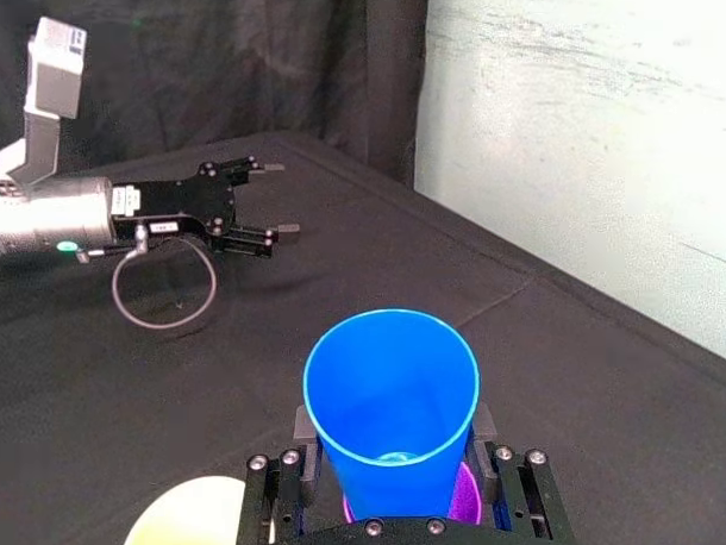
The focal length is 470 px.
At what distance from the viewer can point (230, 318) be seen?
44.4cm

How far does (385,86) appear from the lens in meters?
0.87

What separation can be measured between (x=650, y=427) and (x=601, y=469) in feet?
0.20

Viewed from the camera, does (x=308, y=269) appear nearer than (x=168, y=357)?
No

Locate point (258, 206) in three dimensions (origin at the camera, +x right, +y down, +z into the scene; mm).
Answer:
(-140, -89, 633)

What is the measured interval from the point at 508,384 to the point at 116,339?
1.129ft

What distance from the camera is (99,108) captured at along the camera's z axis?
2.333 feet

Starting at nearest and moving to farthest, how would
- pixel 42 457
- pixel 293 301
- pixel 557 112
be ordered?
pixel 42 457 → pixel 293 301 → pixel 557 112

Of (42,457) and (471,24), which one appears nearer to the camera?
(42,457)

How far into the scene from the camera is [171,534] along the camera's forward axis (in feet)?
0.71

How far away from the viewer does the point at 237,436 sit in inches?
13.30

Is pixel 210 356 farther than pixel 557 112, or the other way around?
pixel 557 112

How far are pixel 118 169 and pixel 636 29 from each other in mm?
769

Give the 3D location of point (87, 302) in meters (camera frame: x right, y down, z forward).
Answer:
(-0.273, 0.030, 0.460)

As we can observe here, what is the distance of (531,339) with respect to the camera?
1.385ft

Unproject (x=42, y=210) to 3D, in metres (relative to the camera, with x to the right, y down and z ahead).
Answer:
(-0.241, -0.047, 0.350)

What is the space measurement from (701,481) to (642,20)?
56.4cm

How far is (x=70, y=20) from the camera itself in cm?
64.0

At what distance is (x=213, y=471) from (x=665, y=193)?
667 millimetres

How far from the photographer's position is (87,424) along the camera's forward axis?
344mm

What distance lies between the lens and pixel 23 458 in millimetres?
320

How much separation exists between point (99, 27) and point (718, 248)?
0.90 m

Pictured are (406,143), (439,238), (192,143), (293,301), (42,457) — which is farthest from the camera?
(406,143)
